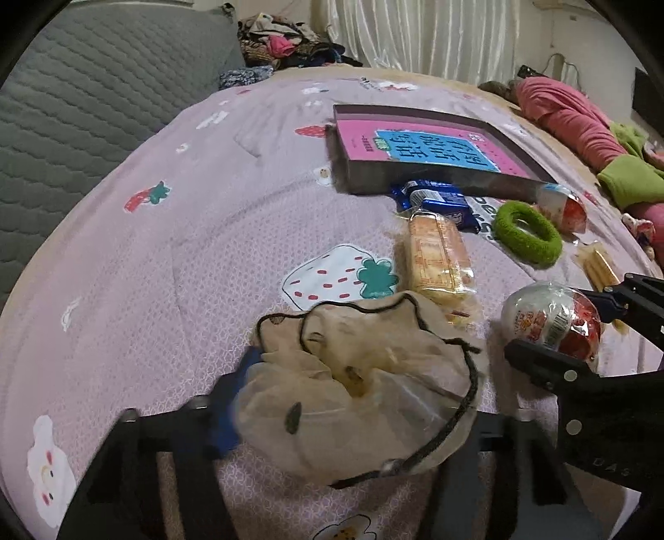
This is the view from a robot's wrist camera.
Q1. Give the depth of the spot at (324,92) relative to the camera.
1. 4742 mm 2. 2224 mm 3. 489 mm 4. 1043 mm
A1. 3

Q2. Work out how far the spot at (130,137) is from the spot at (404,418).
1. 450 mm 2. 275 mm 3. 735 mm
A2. 3

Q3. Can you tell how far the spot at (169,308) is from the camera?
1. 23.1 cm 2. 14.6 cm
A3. 2

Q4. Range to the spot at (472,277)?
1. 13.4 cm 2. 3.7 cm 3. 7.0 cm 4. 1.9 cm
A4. 1

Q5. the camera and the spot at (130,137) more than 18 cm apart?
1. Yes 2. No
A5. 1

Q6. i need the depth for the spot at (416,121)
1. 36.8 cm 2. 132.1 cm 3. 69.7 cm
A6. 1

